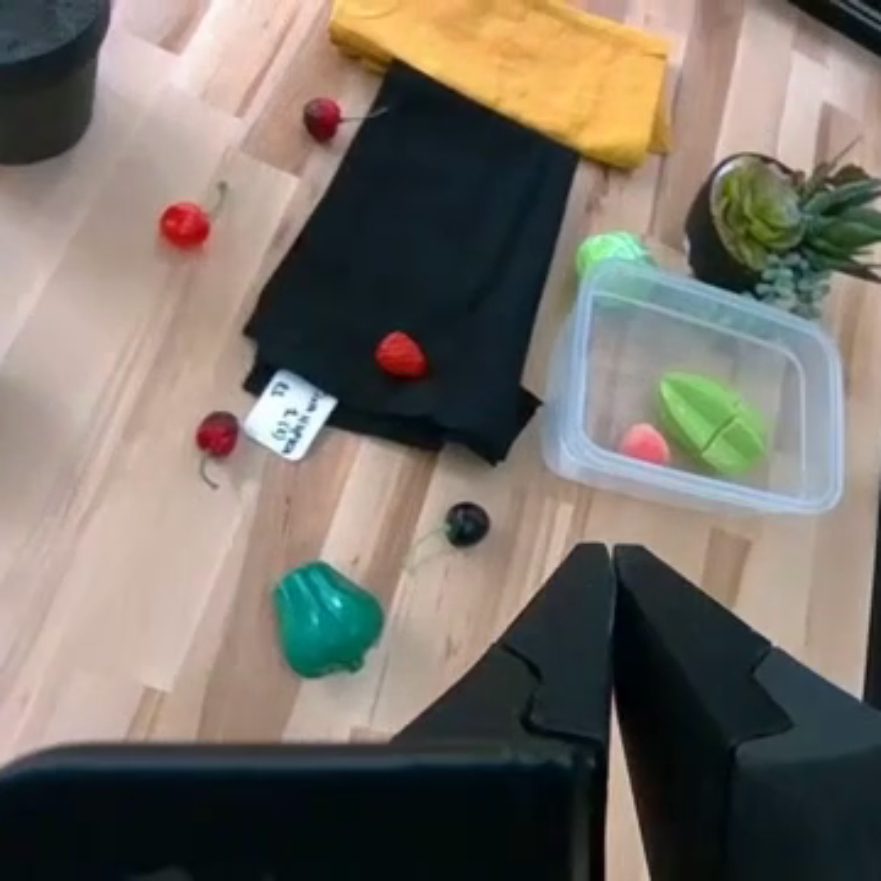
After mirroring the image top-to-bottom, is the white tag at pixel (x=292, y=407) on the right or left side?
left
Suppose you set the white tag at pixel (x=292, y=407) and the black cloth at pixel (x=417, y=258) one over the other. Which one could be fully concealed beneath the other, the black cloth at pixel (x=417, y=258) or the white tag at pixel (x=292, y=407)?
the white tag
If the arm's fingers were set just wide enough for the white tag at pixel (x=292, y=407), would they be too narrow for the black cloth at pixel (x=417, y=258)?
yes
